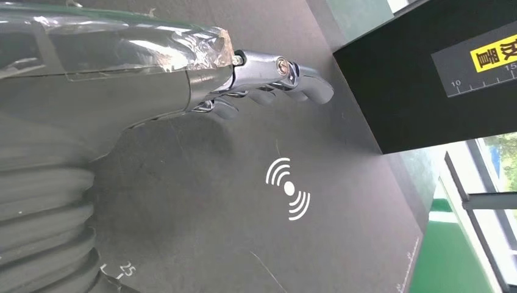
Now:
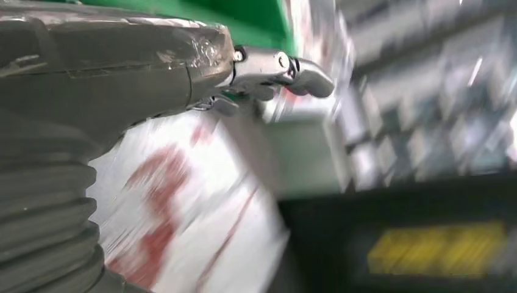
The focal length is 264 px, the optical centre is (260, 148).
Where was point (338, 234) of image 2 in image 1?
[419, 70]
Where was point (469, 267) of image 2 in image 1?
out of view
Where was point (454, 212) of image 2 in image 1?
out of view
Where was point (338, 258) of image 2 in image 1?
[419, 98]
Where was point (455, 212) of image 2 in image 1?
out of view
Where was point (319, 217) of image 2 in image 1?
[395, 57]
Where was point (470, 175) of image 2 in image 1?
out of view
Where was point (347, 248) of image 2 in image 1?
[430, 84]
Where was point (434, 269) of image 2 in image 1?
out of view
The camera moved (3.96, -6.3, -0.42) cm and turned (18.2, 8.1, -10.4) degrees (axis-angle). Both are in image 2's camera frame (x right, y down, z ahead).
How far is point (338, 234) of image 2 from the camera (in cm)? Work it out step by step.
In image 1: (419, 70)
Lens distortion: small
With the camera's turn undone = (419, 70) rotated by (-18.2, -8.1, 10.4) degrees = (372, 182)
Shift in y = 182 - 234 = -52 px
Pixels from centre = 182 - 148 = 34 px
Depth = (focal length × move down - pixels from centre × move ahead) / shift = (264 × (-6.3) - 34 × (-0.42)) / (-52) = (-1663.2 - (-14.28)) / (-52) = -1648.92 / (-52) = 31.7 cm
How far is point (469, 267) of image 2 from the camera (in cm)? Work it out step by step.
In image 1: out of view, so can't triangulate
Estimated depth ≈ 23.8 cm
